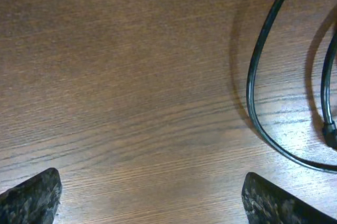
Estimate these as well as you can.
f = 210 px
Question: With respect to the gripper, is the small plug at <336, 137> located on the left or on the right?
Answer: Right.

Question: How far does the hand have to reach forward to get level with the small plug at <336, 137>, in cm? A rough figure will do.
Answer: 9 centimetres.

